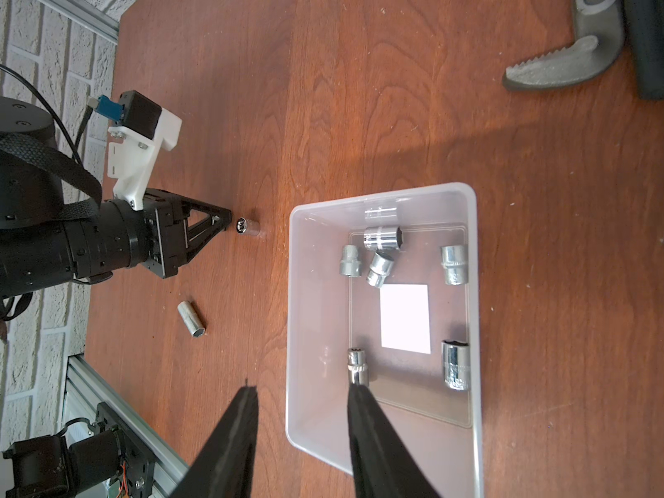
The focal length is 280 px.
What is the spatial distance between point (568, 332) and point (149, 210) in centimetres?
31.3

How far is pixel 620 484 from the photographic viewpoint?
16.1cm

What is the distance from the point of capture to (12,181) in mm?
150

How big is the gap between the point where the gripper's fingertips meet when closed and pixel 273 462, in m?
0.233

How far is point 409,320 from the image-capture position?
214 millimetres

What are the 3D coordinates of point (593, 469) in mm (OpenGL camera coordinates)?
(138, -109, -166)

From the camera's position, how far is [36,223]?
0.549ft

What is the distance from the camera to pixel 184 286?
36.8cm

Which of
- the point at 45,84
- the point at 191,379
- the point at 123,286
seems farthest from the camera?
the point at 45,84

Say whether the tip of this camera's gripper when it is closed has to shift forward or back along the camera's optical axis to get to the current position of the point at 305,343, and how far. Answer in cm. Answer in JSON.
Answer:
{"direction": "forward", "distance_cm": 9.9}

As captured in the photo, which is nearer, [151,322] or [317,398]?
[317,398]

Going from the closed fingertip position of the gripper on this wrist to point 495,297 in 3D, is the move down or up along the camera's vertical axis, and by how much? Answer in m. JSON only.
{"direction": "up", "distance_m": 0.021}

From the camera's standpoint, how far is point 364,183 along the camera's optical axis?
0.239 metres

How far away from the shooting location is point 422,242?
21.2 centimetres

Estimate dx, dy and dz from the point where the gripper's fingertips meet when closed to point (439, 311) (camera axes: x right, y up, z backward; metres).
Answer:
(0.083, 0.009, -0.109)

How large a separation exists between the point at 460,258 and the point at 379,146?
10.5 centimetres

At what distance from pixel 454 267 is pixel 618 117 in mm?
110

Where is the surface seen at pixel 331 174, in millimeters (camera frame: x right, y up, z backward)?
(-2, 63, -255)

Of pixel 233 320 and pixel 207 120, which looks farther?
pixel 207 120

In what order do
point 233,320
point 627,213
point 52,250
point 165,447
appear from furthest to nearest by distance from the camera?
point 165,447 > point 233,320 > point 52,250 > point 627,213

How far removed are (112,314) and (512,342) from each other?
60.5cm

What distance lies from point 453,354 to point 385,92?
190 millimetres

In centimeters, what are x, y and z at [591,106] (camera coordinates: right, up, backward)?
(14.5, 7.5, -17.2)

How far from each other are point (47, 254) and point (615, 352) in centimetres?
36.1

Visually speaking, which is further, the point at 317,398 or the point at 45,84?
the point at 45,84

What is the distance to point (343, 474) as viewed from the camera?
23.5 cm

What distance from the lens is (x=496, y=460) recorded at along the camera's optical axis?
0.612ft
